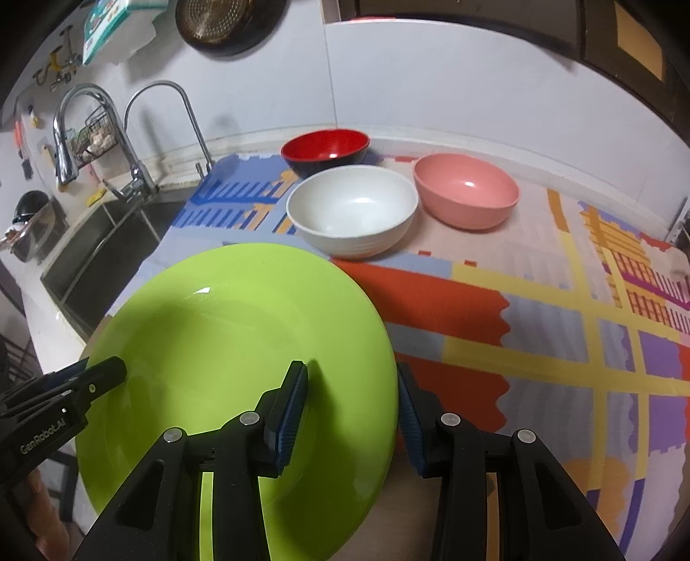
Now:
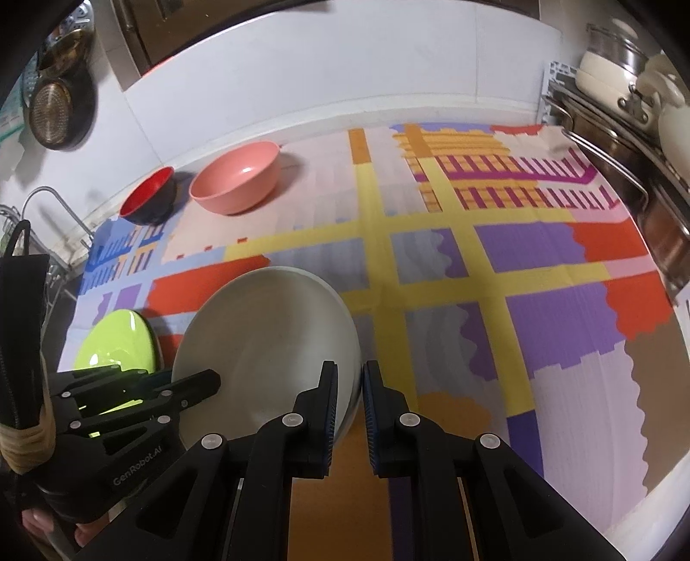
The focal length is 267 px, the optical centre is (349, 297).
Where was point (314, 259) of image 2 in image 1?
[548, 318]
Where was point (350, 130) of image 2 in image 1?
[549, 189]
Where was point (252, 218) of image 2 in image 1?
[476, 242]
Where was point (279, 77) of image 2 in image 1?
[507, 105]
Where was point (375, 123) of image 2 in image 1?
[567, 192]
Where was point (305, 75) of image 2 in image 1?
[530, 117]
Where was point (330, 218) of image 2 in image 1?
[553, 280]
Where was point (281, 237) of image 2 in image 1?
[515, 281]
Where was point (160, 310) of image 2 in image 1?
hidden
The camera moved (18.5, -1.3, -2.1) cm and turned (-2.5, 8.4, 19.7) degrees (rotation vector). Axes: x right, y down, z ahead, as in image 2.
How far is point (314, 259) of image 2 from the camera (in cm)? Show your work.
In image 1: (548, 318)
Lens distortion: too large to triangulate
Depth ≈ 24.4 cm
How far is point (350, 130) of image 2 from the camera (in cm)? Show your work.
In image 1: (549, 189)
Lens distortion: too large to triangulate
Depth ≈ 35.6 cm
